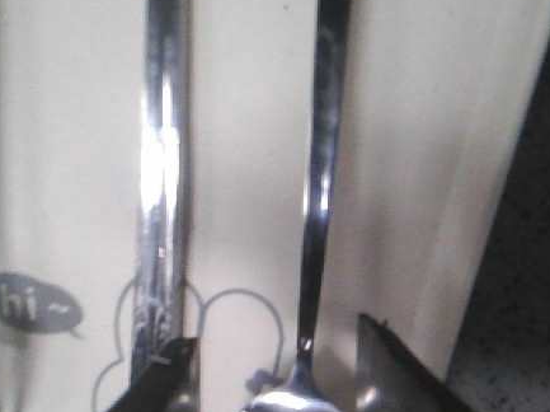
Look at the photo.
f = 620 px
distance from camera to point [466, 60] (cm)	13.7
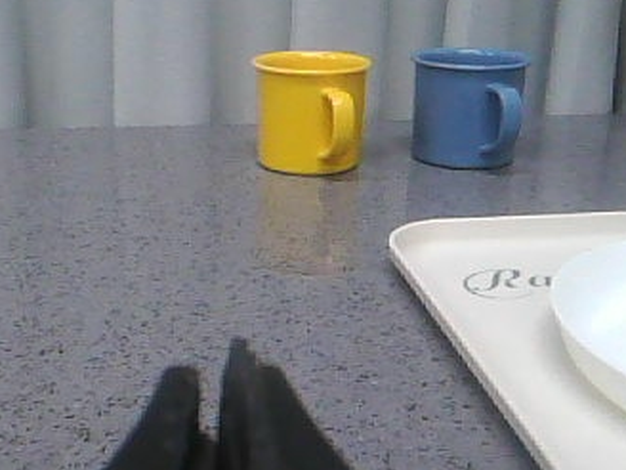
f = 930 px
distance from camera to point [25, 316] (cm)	38.6
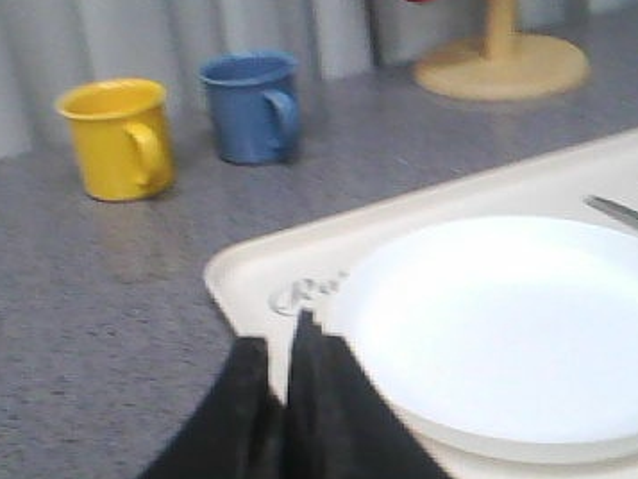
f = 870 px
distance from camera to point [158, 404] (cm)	42.2
